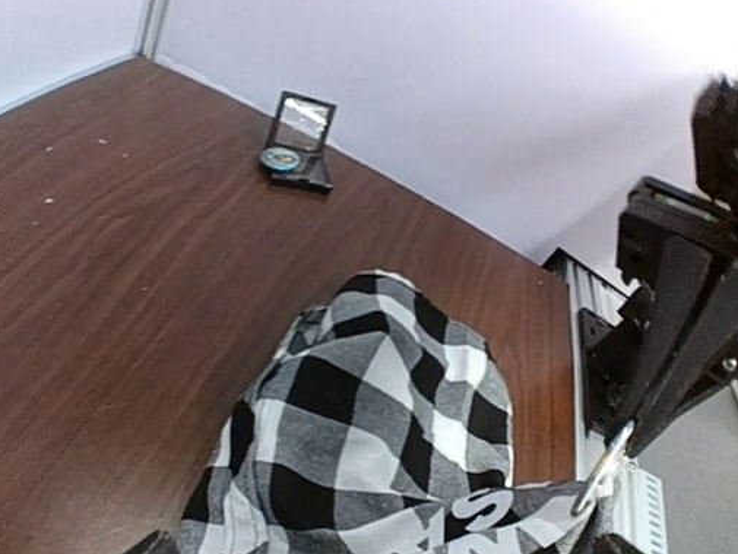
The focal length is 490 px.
How far off is pixel <439, 3> from whoever took this picture? Tell me briefly.
Around 54.5 cm.
How much more remote from the camera is pixel <246, 252> than pixel <632, 421>? Tell me briefly.
Pixel <246, 252> is 28.3 cm farther back.
What is the distance between pixel <439, 3> and pixel <713, 24>, measured point to point? Tell me briefly.
Straight line: 34.4 cm.
pixel <332, 89> further from lens than pixel <713, 24>
Answer yes or no.
Yes.
How far is pixel <10, 507> from me, looking through this camera? Tell me briefly.
Looks like 20.6 cm.
From this vantage point, how far off is pixel <374, 214>? Tell me briefly.
The camera is 56.3 cm from pixel <374, 214>.
How far would I have to move to get from pixel <246, 252> to pixel <10, 507> in a straight line? Tell me briefly.
Around 28.6 cm.
Between pixel <632, 421> and pixel <374, 214>, what's the distance? Tell me briefly.
Straight line: 44.0 cm.
